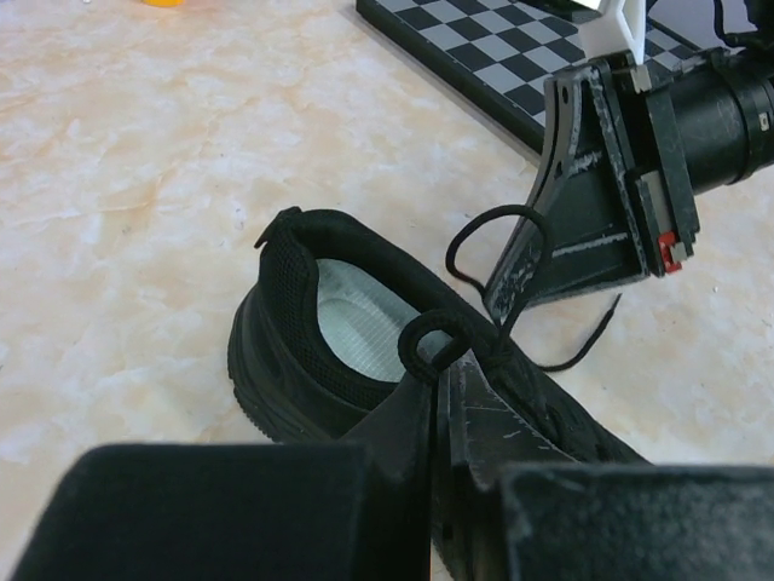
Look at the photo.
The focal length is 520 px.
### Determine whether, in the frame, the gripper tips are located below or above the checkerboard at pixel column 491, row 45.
below

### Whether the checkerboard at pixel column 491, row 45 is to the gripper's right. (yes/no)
yes

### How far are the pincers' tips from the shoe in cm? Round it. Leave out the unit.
9

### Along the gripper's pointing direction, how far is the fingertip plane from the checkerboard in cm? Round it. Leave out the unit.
42

